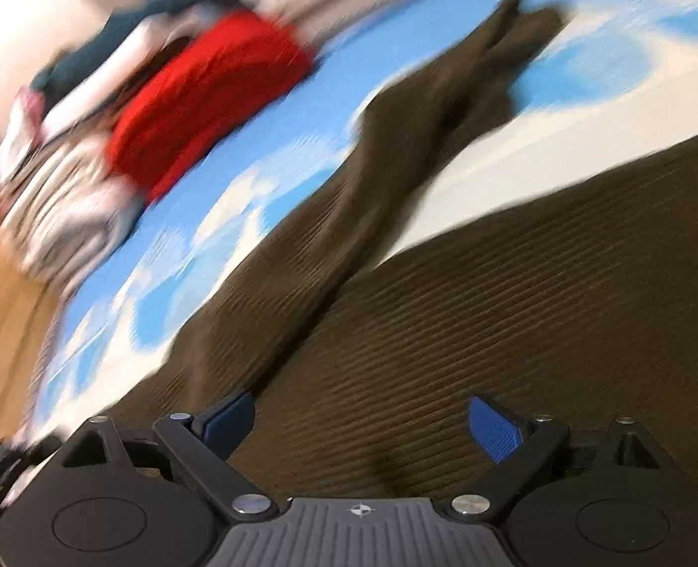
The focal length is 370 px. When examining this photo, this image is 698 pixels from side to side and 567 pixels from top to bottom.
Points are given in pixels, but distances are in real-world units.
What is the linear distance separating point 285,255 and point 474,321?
16.5 centimetres

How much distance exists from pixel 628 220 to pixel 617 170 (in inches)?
1.75

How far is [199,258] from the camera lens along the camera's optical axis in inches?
20.36

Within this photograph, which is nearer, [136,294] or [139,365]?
[139,365]

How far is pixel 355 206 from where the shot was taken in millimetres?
296

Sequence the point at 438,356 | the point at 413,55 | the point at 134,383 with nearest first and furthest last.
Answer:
the point at 438,356, the point at 134,383, the point at 413,55

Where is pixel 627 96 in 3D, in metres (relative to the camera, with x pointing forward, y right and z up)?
(0.244, 0.258, 0.184)

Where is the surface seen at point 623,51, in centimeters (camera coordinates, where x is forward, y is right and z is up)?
(27.6, 30.9, 27.7)

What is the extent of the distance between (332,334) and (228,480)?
0.595 ft

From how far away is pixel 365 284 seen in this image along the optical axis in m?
0.247

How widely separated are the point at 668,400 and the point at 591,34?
0.463 metres

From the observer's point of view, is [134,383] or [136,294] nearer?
[134,383]

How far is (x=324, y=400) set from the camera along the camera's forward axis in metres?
0.220

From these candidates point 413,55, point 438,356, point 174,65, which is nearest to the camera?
point 438,356

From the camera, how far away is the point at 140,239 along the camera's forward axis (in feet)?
2.615

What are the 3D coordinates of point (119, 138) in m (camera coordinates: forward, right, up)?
(0.736, -0.561, 0.363)

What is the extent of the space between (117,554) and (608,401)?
0.608 ft

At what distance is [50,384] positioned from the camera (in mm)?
751

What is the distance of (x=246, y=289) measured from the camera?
29.3 centimetres

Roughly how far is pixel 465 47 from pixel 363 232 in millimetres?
265

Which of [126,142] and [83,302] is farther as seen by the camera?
[83,302]

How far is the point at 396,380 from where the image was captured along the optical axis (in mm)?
200

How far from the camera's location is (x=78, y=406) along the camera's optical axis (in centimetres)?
53.6
